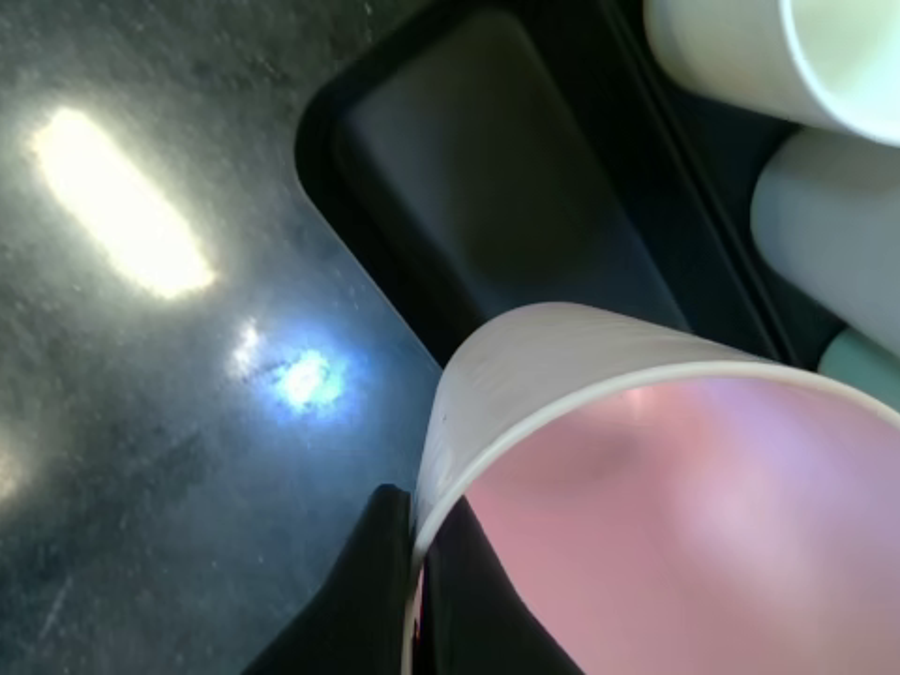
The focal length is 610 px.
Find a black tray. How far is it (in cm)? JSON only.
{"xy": [524, 177], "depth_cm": 20.2}
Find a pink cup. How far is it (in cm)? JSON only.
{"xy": [732, 522], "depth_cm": 12.3}
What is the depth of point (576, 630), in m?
0.126
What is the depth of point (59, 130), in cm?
18.6
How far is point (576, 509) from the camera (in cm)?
15.0
